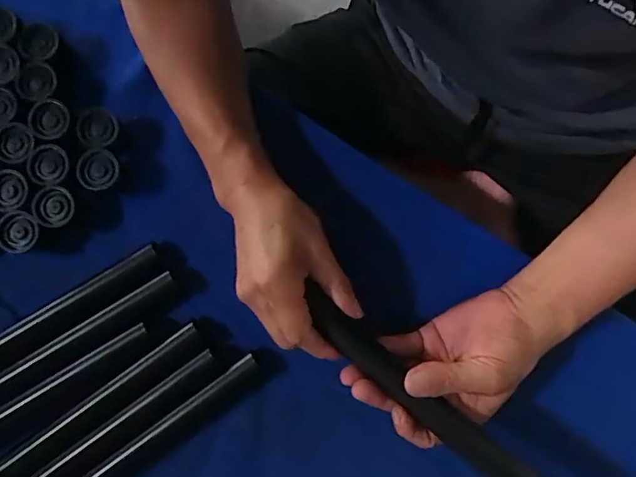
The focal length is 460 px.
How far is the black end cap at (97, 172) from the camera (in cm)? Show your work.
Edge pixels: (76, 169), (119, 169)
Physical size ≈ 3.7 cm
Size in pixels = 119 − 76 = 43 px
Depth = focal length × physical size ÷ size in pixels = 460 × 3.7 ÷ 43 = 39.6 cm
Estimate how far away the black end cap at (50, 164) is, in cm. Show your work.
Edge pixels: (26, 164), (69, 164)
Physical size ≈ 3.6 cm
Size in pixels = 69 − 26 = 43 px
Depth = focal length × physical size ÷ size in pixels = 460 × 3.6 ÷ 43 = 38.5 cm
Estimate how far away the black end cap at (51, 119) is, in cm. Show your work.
Edge pixels: (27, 118), (70, 118)
Physical size ≈ 3.6 cm
Size in pixels = 70 − 27 = 43 px
Depth = focal length × physical size ÷ size in pixels = 460 × 3.6 ÷ 43 = 38.5 cm
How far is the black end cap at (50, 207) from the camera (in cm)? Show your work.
Edge pixels: (30, 207), (75, 207)
Physical size ≈ 3.7 cm
Size in pixels = 75 − 30 = 45 px
Depth = focal length × physical size ÷ size in pixels = 460 × 3.7 ÷ 45 = 37.8 cm
